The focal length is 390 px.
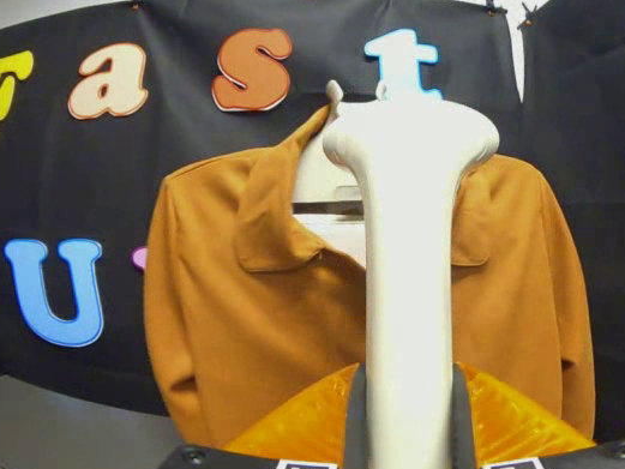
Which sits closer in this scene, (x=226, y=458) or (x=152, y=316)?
(x=226, y=458)

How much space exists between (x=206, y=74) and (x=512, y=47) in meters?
0.959

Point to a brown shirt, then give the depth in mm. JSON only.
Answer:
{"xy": [258, 311], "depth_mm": 351}

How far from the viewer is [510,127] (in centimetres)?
98.9

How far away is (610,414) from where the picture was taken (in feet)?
1.939

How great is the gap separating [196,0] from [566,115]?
109.4 centimetres

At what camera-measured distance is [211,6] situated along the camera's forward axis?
0.891 m

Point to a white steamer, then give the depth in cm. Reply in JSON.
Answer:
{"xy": [408, 287], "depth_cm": 12.6}

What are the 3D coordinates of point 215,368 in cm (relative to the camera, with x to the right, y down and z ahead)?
(-9.9, 14.6, 35.1)

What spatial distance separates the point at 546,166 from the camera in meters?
0.941

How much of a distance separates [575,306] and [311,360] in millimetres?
277

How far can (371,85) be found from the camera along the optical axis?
943 millimetres

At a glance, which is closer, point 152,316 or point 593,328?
point 152,316

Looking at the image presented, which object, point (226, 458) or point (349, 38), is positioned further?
point (349, 38)

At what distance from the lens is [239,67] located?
2.987 ft

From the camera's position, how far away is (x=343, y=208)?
0.355 m

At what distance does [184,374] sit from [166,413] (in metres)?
0.706

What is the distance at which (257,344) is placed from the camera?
1.145 feet

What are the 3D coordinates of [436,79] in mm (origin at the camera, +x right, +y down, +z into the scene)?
(326, -492, 968)
